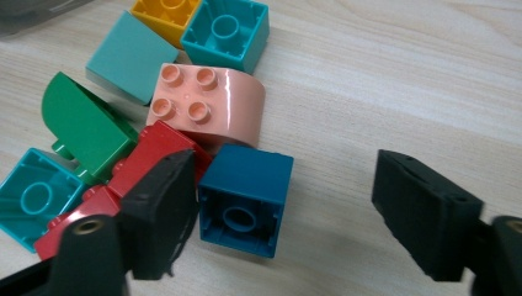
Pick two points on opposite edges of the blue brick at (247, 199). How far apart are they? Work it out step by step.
Physical size ≈ 2.7 cm
Edges: (198, 190), (283, 207)
Apparent size = √((283 - 198)² + (207 - 190)²) = 87 px
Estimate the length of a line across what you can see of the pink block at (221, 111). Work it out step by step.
Physical size ≈ 4.8 cm
Edges: (152, 100), (261, 118)
Apparent size = √((261 - 152)² + (118 - 100)²) = 110 px
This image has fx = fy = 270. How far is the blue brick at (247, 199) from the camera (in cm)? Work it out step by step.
Depth = focal length × physical size / apparent size = 270 × 2.7 / 87 = 8.4 cm
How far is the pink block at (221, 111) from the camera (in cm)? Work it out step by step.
Depth = focal length × physical size / apparent size = 270 × 4.8 / 110 = 11.8 cm
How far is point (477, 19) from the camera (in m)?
0.139
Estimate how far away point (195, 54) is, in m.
0.127
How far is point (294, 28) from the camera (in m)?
0.146
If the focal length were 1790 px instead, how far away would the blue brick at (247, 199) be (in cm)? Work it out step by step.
Depth = focal length × physical size / apparent size = 1790 × 2.7 / 87 = 55.6 cm
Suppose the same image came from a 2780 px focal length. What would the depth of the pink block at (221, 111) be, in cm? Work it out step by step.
Depth = focal length × physical size / apparent size = 2780 × 4.8 / 110 = 121.3 cm
